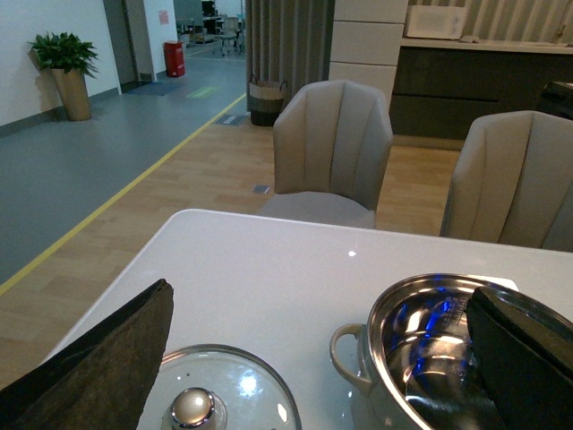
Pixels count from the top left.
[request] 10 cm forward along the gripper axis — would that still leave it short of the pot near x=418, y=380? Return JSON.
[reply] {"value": true}
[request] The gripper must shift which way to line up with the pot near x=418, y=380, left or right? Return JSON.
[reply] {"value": "right"}
